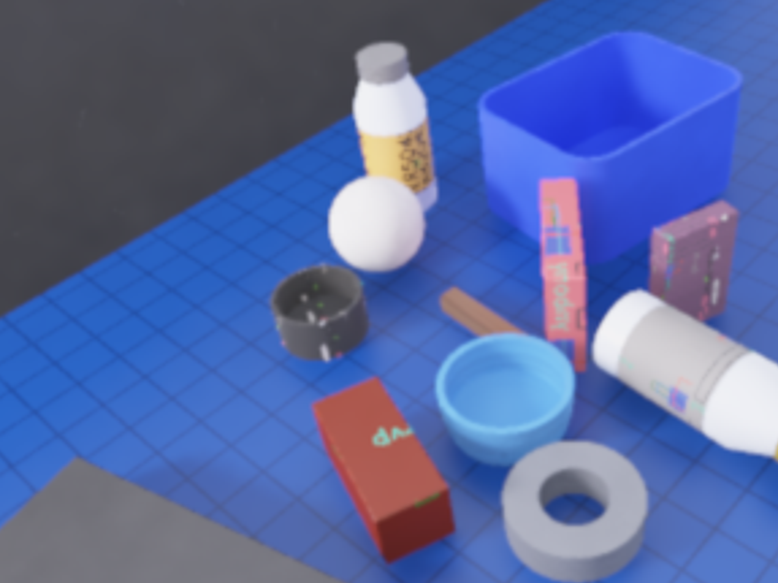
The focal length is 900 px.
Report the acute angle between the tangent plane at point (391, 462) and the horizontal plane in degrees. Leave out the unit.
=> 0
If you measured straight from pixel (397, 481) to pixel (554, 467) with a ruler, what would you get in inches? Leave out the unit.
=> 3
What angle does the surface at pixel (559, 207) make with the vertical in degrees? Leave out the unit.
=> 90
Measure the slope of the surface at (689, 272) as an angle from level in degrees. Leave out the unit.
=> 90
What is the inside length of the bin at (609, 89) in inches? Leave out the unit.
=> 5
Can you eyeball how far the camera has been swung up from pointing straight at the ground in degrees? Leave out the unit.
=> 51
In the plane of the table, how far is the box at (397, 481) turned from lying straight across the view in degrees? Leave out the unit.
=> 66
